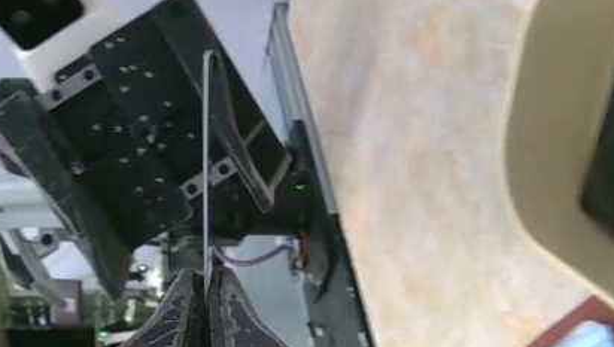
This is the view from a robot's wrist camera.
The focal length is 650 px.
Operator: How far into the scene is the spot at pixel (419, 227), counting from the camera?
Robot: 0.424 m from the camera.
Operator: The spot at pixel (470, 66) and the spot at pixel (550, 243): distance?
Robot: The distance is about 0.162 m.
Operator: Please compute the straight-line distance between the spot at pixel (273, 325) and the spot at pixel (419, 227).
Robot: They're about 0.445 m apart.
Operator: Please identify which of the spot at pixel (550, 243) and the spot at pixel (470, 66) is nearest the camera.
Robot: Closer: the spot at pixel (550, 243)
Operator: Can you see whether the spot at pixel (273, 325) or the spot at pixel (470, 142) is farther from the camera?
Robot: It's the spot at pixel (273, 325).
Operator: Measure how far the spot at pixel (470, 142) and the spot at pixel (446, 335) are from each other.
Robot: roughly 0.114 m
